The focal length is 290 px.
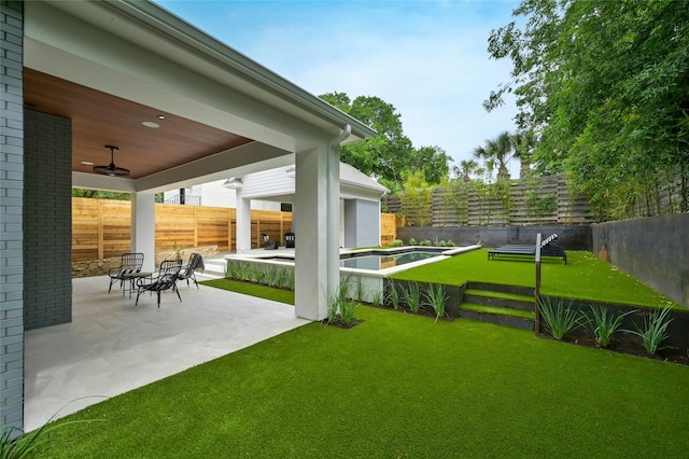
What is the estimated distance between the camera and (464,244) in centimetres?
1379

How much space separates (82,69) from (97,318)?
4.06 meters

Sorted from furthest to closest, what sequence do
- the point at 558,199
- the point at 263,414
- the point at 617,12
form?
the point at 558,199, the point at 617,12, the point at 263,414

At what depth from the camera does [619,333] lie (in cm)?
360

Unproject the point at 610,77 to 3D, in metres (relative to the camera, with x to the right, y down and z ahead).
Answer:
(3.05, -1.74, 3.35)

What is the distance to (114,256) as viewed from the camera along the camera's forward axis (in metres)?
9.48

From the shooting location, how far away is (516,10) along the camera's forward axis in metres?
9.32

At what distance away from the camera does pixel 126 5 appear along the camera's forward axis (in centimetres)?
207

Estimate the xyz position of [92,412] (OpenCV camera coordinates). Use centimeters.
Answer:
(-197, 142, 228)

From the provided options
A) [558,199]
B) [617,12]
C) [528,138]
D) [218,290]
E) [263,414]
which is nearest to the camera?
[263,414]

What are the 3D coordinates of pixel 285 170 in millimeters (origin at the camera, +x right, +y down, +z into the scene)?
(-2311, -2311, 11531)

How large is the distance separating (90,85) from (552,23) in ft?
29.6

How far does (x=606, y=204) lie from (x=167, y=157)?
13185mm

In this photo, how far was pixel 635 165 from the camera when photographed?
12.1 feet

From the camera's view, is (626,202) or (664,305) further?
(626,202)

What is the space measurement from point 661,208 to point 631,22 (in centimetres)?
353

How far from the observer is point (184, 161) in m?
6.59

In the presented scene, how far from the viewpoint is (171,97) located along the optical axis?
9.18ft

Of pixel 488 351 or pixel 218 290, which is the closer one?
pixel 488 351

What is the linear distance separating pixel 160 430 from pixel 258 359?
1222 millimetres

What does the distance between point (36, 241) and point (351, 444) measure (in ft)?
17.4

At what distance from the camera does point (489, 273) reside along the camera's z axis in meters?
6.11

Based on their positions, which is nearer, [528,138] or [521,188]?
[521,188]
